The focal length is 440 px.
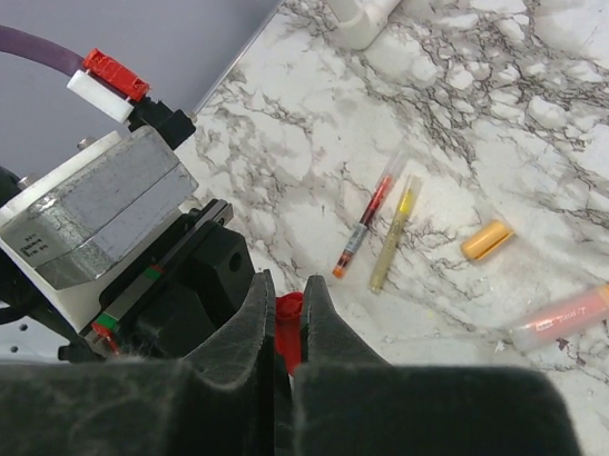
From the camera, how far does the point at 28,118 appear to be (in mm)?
535

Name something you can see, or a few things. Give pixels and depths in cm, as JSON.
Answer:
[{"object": "table", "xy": [534, 92], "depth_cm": 40.0}, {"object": "cap", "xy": [487, 240], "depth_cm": 36.5}]

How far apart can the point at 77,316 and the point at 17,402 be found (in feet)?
0.42

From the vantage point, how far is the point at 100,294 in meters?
0.15

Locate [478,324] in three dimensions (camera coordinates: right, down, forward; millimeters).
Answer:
(148, 82, 367)

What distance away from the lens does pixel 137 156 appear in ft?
0.38

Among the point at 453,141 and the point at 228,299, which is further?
the point at 453,141

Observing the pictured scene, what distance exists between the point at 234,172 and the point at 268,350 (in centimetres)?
48.2

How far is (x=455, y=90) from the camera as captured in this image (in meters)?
0.44

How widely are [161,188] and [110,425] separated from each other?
0.10 meters

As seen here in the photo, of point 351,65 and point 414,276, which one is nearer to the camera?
point 414,276

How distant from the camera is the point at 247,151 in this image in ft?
1.80

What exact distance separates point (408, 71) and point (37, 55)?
0.41m

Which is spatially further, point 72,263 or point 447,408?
point 72,263

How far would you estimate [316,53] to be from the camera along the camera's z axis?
0.54 m

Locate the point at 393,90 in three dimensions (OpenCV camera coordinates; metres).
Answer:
(0.097, -0.150, 0.474)

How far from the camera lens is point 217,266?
16.6 centimetres

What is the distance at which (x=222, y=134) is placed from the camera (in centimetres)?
58.2
